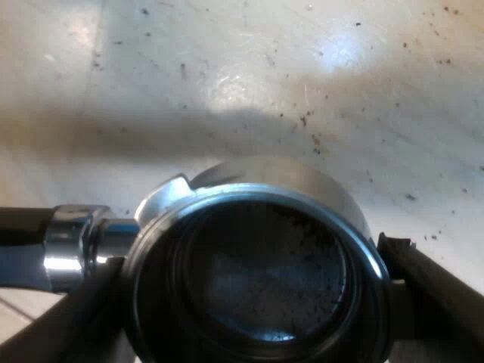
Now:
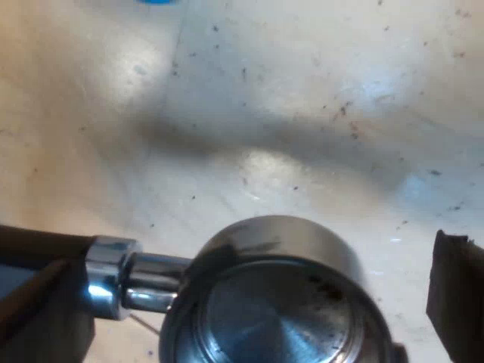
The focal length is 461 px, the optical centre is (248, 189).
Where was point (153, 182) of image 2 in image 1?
[78, 194]
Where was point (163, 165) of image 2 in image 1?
[88, 174]
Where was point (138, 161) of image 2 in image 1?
[58, 168]
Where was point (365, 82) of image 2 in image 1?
[330, 88]
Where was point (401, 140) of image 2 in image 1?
[371, 158]
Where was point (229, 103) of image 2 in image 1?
[166, 104]
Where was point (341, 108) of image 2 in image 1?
[301, 118]
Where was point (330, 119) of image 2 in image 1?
[289, 130]
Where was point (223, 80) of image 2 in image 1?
[157, 76]
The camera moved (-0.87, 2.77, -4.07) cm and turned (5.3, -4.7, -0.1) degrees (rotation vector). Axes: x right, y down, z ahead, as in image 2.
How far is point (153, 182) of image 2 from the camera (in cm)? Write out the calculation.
Match in image 1: (78, 194)
Lens distortion: small
Without the rotation = (78, 194) rotated by (-5.3, 4.7, 0.1) degrees = (119, 236)
Disparity in y = 236 - 182 = 54 px
Pixels from centre = 236 - 189 = 47 px
Depth = (focal length × move down - pixels from centre × move ahead) / disparity = (461 × 2.77 - 47 × (-4.07)) / 54 = (1276.97 - (-191.29)) / 54 = 1468.26 / 54 = 27.2 cm
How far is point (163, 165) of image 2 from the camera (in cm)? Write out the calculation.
Match in image 1: (88, 174)
Lens distortion: small
Without the rotation = (88, 174) rotated by (-5.3, 4.7, 0.1) degrees = (129, 216)
Disparity in y = 216 - 165 = 51 px
Pixels from centre = 216 - 189 = 27 px
Depth = (focal length × move down - pixels from centre × move ahead) / disparity = (461 × 2.77 - 27 × (-4.07)) / 51 = (1276.97 - (-109.89)) / 51 = 1386.86 / 51 = 27.2 cm
